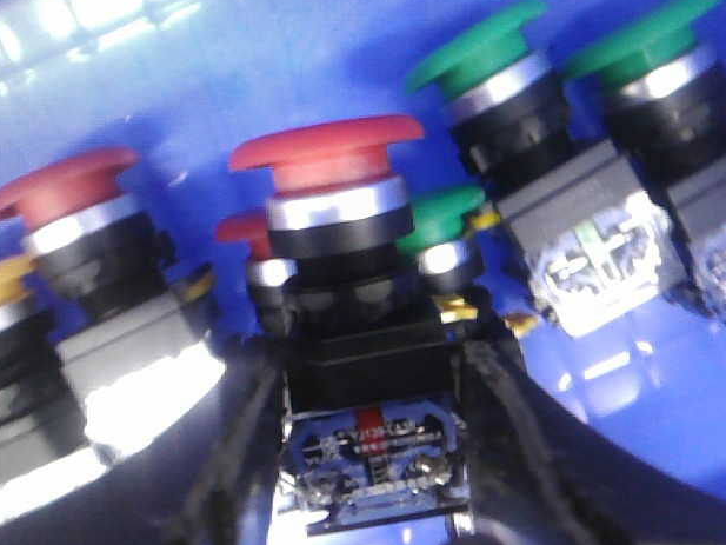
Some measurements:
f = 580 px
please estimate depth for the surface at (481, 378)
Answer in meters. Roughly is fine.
Roughly 0.10 meters from the viewpoint.
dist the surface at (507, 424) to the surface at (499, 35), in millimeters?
85 millimeters
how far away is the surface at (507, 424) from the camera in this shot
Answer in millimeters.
Looks like 83 millimeters.
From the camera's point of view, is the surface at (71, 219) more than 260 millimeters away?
no
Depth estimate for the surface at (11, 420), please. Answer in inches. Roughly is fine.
It's 6 inches away.
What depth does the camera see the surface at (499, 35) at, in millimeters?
It's 125 millimeters away.
